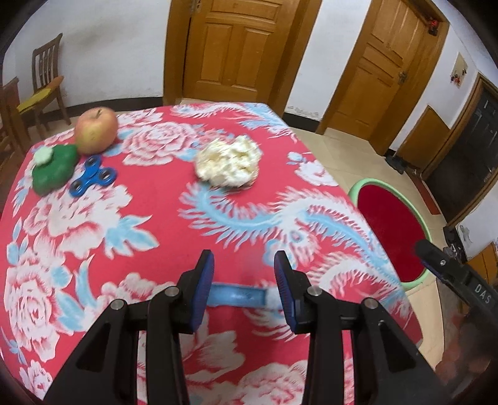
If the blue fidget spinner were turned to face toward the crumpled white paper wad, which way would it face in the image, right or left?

right

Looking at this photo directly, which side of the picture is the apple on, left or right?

left

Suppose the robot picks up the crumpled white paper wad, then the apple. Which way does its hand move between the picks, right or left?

left

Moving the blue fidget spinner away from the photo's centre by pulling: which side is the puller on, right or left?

left

